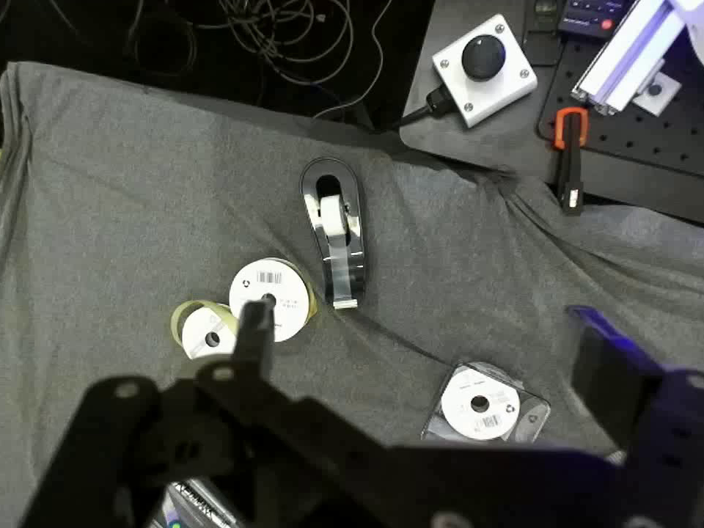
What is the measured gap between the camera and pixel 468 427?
60.1 cm

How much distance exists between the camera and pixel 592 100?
1.871 ft

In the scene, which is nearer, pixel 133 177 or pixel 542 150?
pixel 542 150

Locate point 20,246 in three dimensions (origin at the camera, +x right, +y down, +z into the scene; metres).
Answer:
(-0.465, -0.025, 0.731)

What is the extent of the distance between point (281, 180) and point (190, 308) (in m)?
0.205

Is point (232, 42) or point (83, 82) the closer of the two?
point (83, 82)

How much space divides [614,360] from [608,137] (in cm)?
52.1

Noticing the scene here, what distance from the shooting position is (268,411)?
0.095 metres

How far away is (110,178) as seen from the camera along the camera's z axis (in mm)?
689

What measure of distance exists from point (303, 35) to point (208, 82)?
0.235 meters

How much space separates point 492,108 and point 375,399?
36.3 cm

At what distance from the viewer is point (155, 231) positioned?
0.687 metres

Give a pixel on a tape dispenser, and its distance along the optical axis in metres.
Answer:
(333, 230), 0.612 metres

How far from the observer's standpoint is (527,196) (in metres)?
0.605

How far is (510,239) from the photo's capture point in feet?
2.012

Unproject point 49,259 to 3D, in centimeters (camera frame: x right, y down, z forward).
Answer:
(-41.9, -0.7, 72.2)

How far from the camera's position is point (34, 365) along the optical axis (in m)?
0.750

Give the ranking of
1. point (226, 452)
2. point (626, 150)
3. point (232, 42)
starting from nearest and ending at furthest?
point (226, 452) → point (626, 150) → point (232, 42)
